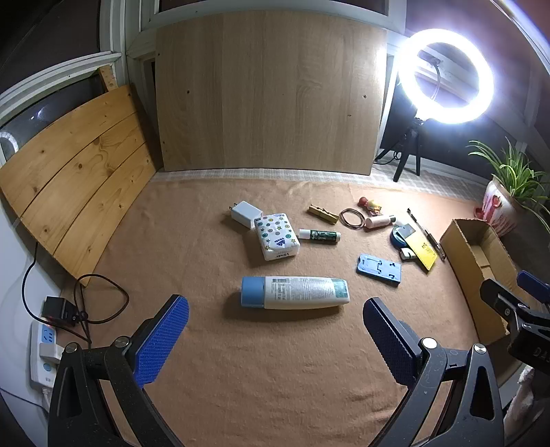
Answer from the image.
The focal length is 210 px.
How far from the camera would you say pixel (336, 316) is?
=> roughly 29.0 cm
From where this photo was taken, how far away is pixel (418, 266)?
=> roughly 34.8 cm
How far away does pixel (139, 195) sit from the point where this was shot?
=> roughly 48.2 cm
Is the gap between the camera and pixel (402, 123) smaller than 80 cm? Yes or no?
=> yes
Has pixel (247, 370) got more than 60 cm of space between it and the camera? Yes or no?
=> no
